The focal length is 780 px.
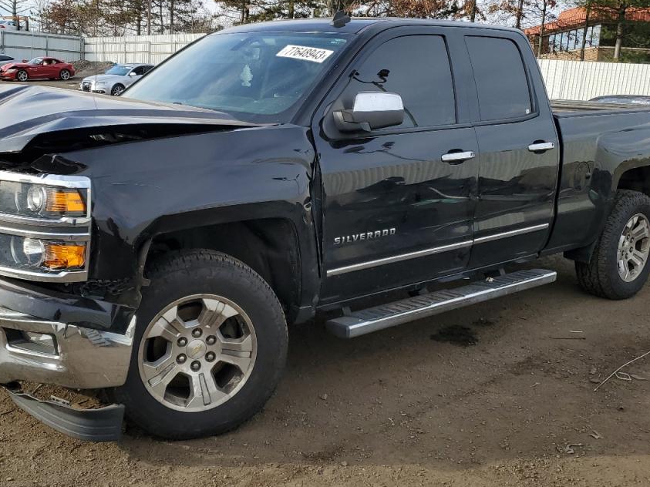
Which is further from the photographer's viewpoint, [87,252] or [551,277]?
[551,277]

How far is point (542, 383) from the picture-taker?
15.2ft

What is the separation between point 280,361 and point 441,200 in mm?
1421

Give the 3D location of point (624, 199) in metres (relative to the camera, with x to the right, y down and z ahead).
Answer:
(2.30, -0.34, 6.11)

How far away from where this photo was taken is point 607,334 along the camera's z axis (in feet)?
18.3

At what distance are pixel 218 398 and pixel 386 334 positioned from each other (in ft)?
6.46

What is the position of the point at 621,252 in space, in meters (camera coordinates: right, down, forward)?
(2.33, 0.07, 6.27)

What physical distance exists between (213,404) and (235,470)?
1.07 feet

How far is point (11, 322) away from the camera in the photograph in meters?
3.04

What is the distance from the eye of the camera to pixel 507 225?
5.04m

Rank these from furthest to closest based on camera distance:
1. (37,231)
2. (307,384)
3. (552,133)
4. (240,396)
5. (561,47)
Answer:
1. (561,47)
2. (552,133)
3. (307,384)
4. (240,396)
5. (37,231)

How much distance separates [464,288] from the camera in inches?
194

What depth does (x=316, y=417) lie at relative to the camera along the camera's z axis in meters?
4.01

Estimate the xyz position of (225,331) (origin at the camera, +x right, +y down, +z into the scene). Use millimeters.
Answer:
(-466, 413, 3633)

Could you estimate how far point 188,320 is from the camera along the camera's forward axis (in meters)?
3.52

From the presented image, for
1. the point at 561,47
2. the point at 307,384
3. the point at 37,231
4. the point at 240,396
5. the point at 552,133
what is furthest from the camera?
the point at 561,47

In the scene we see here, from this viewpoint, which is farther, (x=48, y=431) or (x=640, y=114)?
(x=640, y=114)

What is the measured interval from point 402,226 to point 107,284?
1.79 m

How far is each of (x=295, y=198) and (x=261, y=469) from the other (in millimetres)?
1257

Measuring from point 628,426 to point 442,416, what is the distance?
95 cm

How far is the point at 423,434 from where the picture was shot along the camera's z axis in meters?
3.89

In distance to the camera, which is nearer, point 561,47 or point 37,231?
point 37,231

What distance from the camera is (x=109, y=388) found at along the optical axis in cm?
334
